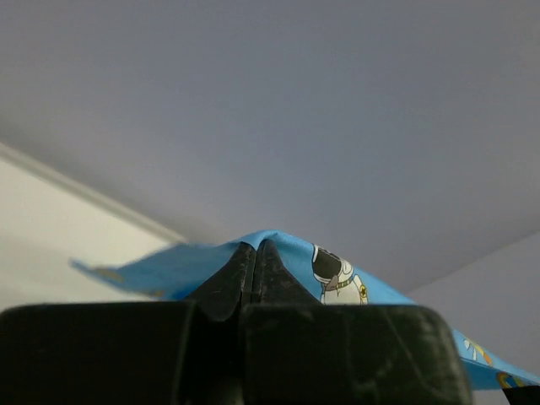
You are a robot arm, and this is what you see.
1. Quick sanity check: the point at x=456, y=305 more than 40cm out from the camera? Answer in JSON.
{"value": true}
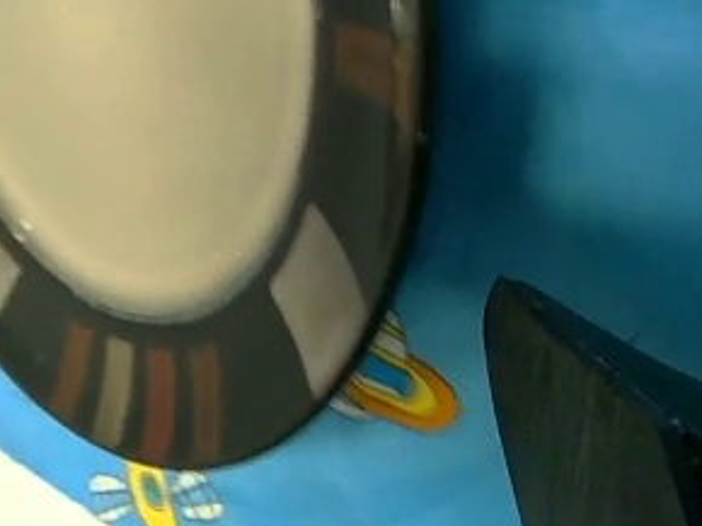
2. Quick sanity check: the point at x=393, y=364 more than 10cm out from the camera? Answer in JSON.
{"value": true}
